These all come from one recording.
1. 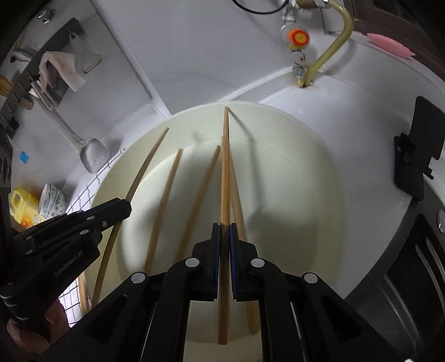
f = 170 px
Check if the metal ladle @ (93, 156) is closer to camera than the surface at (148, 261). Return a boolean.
False
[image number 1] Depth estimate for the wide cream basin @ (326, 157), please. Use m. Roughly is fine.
0.12 m, roughly.
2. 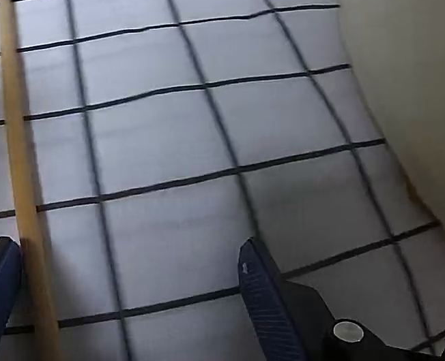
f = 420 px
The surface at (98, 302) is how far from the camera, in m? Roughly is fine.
It's 0.11 m away.
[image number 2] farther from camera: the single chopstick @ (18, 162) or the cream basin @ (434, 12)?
It would be the single chopstick.
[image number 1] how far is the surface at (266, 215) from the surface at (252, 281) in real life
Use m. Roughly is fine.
They're about 0.10 m apart.
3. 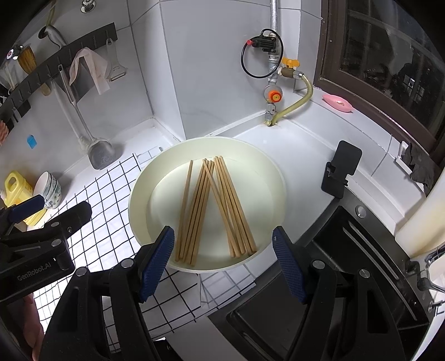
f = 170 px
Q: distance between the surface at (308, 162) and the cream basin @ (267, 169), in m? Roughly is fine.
I'd say 0.17 m.
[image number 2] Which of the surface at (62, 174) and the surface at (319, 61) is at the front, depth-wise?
I'd say the surface at (62, 174).
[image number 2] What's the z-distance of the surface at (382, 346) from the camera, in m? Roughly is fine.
The depth is 0.08 m.
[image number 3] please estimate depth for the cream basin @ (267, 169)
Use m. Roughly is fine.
Roughly 0.34 m from the viewpoint.
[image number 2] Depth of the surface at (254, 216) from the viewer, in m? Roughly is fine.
Somewhere near 0.14 m.
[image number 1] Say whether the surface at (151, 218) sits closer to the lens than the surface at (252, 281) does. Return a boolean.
False
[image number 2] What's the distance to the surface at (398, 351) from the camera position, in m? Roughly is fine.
Around 0.08 m.
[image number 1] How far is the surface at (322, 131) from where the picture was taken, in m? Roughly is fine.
Approximately 0.23 m.
